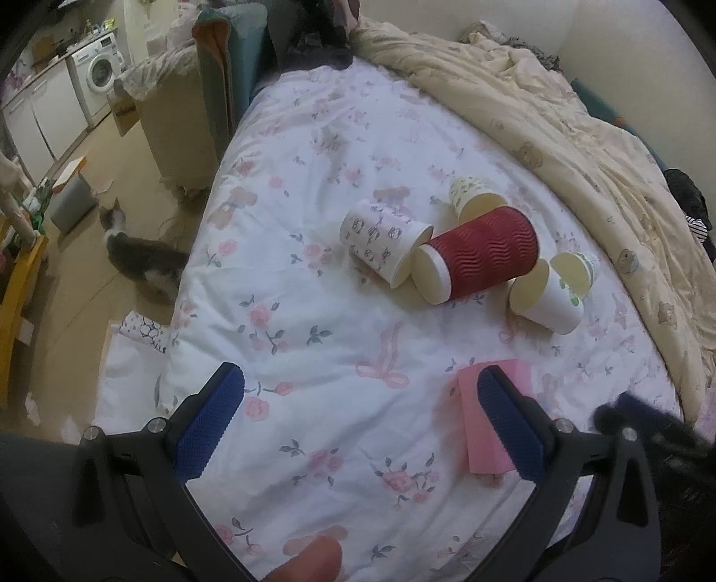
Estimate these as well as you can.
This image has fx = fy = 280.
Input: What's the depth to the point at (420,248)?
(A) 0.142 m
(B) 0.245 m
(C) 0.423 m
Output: B
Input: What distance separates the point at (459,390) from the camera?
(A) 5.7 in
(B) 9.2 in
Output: B
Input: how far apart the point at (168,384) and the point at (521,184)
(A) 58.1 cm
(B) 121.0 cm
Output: A
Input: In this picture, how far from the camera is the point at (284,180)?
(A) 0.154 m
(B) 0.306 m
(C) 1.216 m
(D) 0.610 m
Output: B
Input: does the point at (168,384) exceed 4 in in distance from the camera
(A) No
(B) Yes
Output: B
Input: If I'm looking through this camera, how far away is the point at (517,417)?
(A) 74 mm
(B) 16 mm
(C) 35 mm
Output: A
